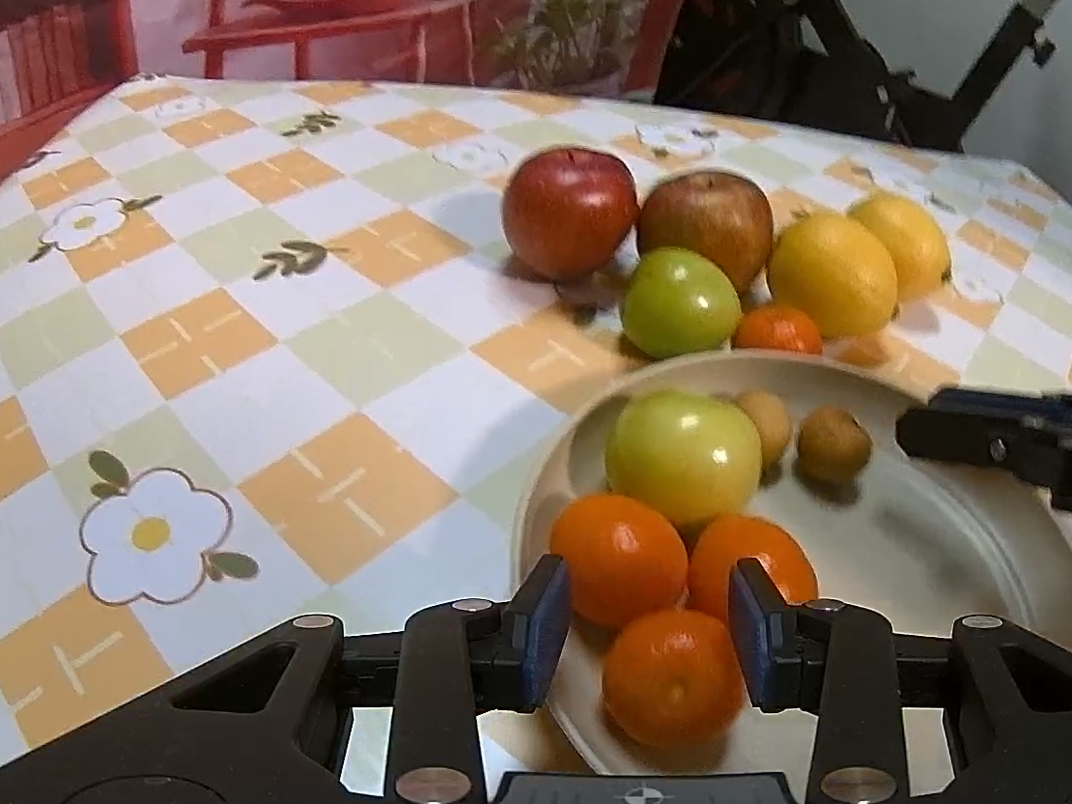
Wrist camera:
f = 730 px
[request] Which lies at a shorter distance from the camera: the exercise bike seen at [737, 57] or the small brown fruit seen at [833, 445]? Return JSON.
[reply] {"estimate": "small brown fruit"}
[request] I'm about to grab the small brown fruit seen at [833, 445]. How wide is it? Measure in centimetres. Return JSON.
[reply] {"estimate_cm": 2.8}
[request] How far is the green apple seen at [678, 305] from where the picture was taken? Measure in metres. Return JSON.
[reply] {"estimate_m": 0.283}
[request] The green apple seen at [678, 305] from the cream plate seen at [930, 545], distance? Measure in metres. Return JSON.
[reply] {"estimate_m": 0.135}
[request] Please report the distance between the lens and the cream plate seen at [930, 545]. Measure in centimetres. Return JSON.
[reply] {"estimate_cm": 25.3}
